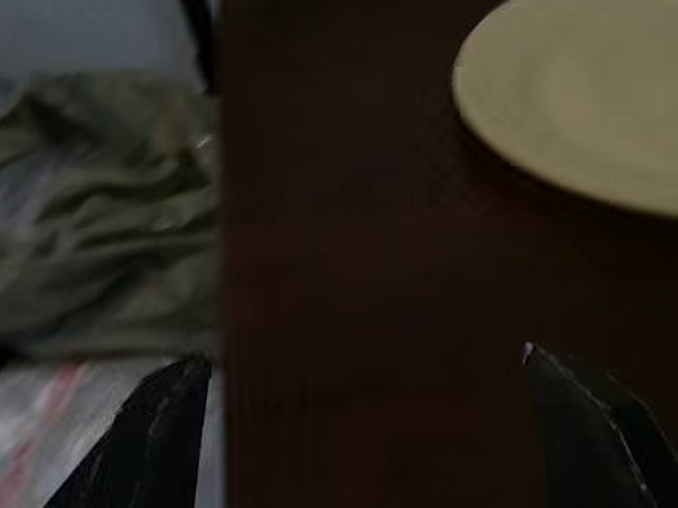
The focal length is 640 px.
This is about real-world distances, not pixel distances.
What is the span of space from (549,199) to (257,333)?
116 mm

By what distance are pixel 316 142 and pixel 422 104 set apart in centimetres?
5.2

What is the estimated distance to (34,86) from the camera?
89.3cm

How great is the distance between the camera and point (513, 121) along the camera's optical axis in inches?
10.35

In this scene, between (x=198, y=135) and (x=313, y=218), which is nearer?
(x=313, y=218)

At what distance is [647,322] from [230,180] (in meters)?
0.181

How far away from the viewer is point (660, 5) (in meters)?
0.311

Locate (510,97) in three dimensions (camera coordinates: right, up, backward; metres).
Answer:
(0.073, 0.067, -0.277)

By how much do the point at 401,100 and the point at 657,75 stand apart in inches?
4.29

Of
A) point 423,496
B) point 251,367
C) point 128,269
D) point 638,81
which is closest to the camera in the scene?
point 423,496

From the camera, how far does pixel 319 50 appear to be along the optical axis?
36.5 cm

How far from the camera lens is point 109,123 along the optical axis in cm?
92.6

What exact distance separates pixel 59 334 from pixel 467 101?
703 millimetres

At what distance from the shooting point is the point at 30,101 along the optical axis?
901 mm

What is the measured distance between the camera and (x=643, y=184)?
22.4 cm

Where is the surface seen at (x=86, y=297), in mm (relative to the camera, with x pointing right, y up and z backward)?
(-309, -53, -765)

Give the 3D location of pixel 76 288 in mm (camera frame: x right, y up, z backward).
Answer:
(-315, -41, -753)

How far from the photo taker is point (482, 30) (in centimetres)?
31.2

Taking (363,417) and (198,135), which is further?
(198,135)

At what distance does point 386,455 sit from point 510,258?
0.084m

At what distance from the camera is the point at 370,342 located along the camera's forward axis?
0.204 metres

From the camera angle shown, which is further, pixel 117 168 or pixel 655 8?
pixel 117 168

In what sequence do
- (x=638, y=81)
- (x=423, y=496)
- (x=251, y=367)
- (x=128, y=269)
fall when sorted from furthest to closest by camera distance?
1. (x=128, y=269)
2. (x=638, y=81)
3. (x=251, y=367)
4. (x=423, y=496)
